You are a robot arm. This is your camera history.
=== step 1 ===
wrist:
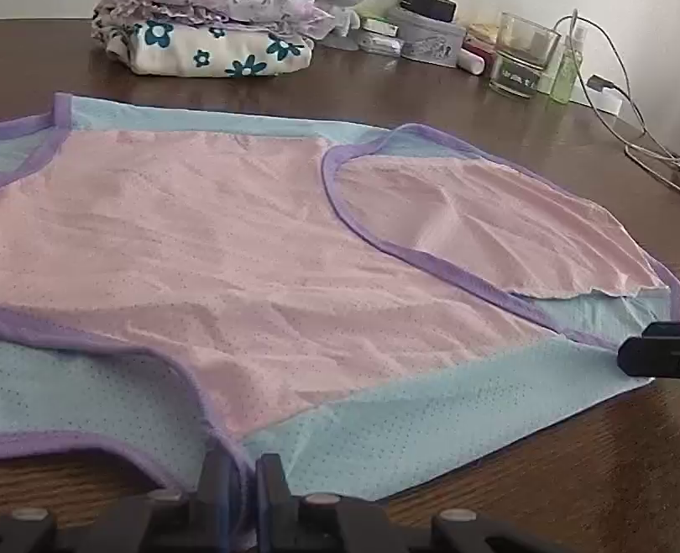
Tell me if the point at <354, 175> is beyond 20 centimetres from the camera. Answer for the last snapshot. yes
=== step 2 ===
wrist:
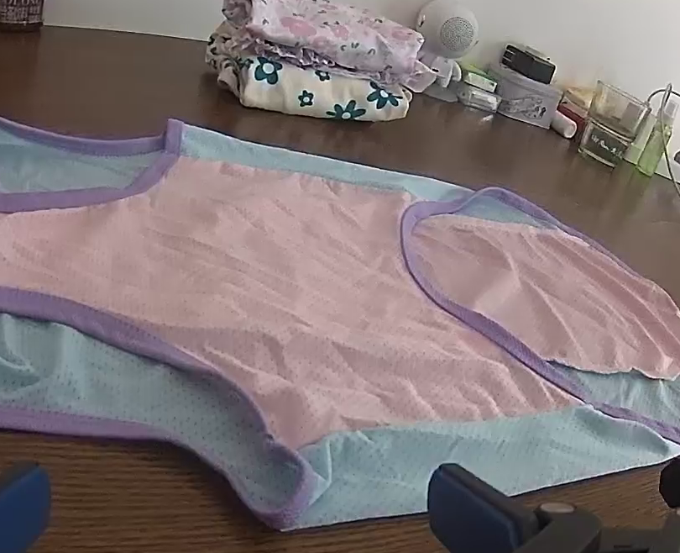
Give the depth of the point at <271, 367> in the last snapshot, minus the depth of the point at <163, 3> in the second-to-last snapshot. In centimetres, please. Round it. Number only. -19
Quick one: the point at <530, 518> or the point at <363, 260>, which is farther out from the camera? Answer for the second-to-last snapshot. point at <363, 260>
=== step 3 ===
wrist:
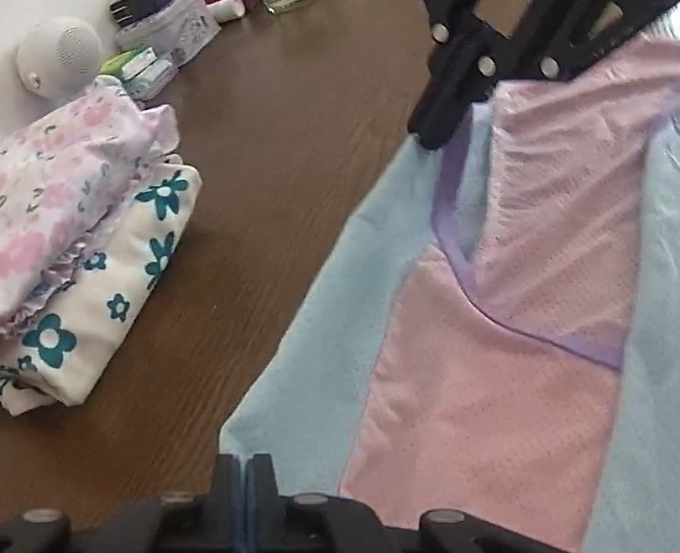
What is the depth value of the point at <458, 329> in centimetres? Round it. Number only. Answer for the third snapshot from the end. 27
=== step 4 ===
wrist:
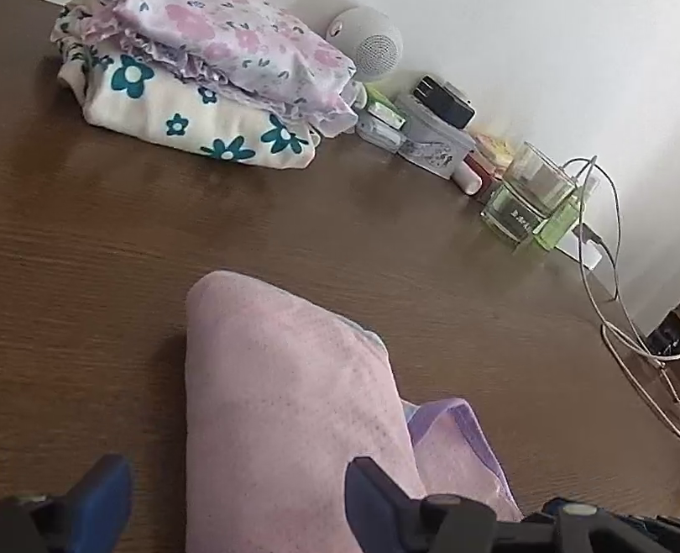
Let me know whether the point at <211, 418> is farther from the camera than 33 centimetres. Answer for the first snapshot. no
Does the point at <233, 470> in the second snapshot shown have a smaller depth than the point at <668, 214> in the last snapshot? yes
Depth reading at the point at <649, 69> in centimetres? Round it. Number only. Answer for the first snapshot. 124
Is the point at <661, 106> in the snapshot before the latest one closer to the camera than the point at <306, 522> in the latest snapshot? no
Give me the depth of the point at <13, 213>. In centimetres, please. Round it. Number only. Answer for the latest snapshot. 24
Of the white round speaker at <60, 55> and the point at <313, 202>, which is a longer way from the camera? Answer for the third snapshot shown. white round speaker at <60, 55>
